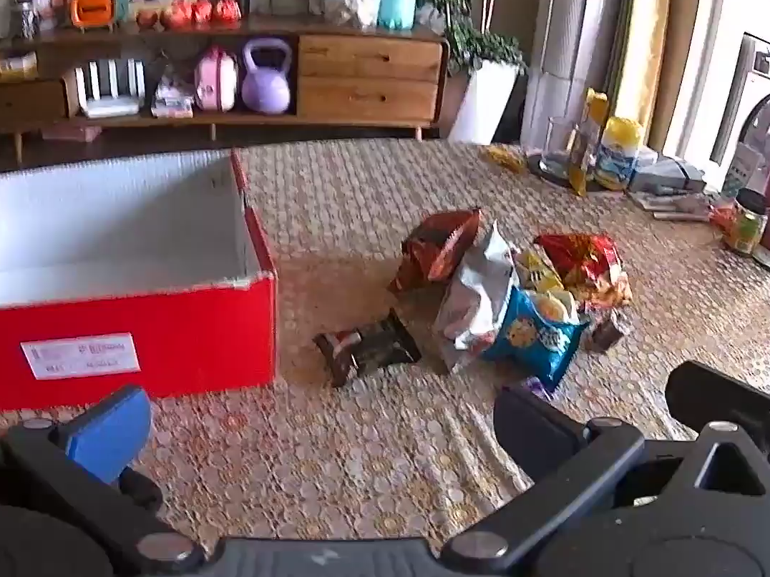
Prompt: in this photo, which way does the blue cookie packet seen at [541, 344] have to slide to end up at the red box seen at [64, 283]: right or left?
Response: left

Prompt: With the red-orange snack bag seen at [441, 238] as the reference, is the red box seen at [64, 283] to its left or right in the image?
Response: left

Prompt: To head to the black snack packet seen at [370, 347], should the red-orange snack bag seen at [441, 238] move down or up in the image?
Response: down

Prompt: Starting from the blue cookie packet seen at [541, 344], which way in the image do you go to reach the red-orange snack bag seen at [441, 238]: up or down?
Response: up

Prompt: Which way along the image's horizontal axis does the black snack packet seen at [370, 347] need to go to meet the red box seen at [64, 283]? Reply with left or right.
Response: left

Prompt: Is the red-orange snack bag seen at [441, 238] skinnier than 0.04 m? Yes or no?
Response: No.

